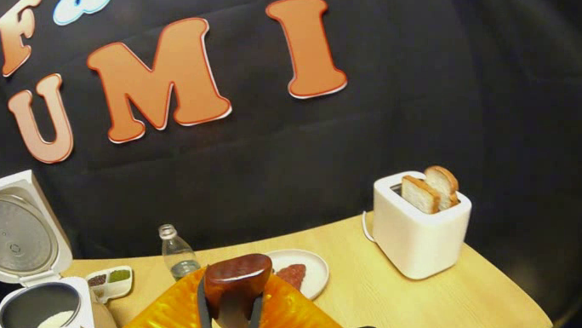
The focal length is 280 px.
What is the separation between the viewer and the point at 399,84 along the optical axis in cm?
69.8

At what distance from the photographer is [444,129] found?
29.51 inches

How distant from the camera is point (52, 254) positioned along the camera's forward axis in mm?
334

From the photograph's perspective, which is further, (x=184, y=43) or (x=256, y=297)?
(x=184, y=43)

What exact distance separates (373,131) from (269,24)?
0.421 m

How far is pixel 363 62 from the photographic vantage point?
0.670m

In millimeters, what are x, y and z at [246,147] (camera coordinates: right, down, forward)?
(-115, -47, 699)

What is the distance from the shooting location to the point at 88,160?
64.0cm

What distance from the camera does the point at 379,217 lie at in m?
0.567

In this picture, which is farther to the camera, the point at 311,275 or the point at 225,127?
the point at 225,127

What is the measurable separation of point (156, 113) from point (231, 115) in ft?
0.656

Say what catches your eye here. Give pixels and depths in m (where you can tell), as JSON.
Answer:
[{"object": "small clear bottle", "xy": [177, 252]}, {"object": "white toaster", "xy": [419, 227], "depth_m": 0.401}, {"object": "small divided dish", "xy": [108, 282], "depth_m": 0.532}, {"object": "cooker", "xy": [36, 325]}]

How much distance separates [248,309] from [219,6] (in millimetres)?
723

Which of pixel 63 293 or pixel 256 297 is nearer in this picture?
pixel 256 297

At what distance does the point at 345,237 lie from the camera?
2.162 ft

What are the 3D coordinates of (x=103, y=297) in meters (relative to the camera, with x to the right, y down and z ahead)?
(-0.417, 0.382, 0.467)

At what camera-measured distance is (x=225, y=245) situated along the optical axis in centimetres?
77.7

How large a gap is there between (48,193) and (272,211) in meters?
0.762
